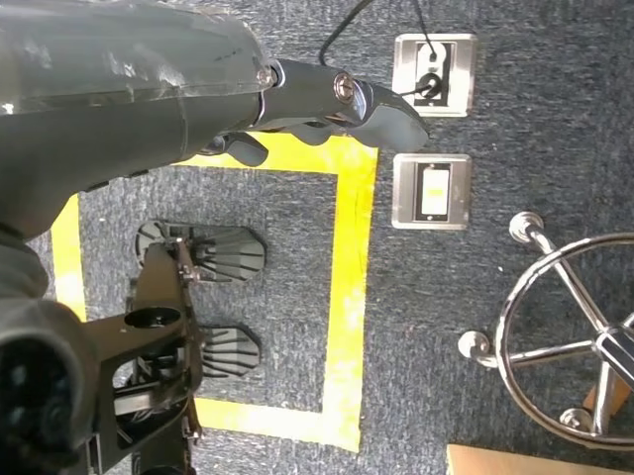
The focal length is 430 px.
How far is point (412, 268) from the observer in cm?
73.2

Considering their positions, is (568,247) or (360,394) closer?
(568,247)

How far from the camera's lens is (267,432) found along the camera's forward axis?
83.2cm

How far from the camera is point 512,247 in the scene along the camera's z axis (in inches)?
28.01

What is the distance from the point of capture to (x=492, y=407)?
77.2cm

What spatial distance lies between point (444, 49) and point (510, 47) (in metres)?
0.100

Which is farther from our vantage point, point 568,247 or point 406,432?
point 406,432

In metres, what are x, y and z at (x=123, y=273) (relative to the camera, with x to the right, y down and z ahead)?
(-0.357, 0.067, 0.783)

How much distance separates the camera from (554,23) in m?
0.634

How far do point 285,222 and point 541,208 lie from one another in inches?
16.57

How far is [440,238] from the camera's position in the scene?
2.358ft

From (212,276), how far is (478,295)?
46.6 cm

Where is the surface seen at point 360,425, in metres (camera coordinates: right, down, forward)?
(0.082, 0.357, 0.807)

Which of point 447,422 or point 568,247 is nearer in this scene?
point 568,247

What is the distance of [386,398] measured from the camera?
786 mm

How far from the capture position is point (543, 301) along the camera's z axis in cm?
71.9

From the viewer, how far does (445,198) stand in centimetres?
70.4

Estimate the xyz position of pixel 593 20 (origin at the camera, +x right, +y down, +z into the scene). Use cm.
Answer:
(41.0, -32.3, 62.8)

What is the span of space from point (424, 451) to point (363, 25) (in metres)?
0.761

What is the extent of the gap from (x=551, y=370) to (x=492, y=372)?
3.85 inches

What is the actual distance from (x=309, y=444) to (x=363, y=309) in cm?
30.4
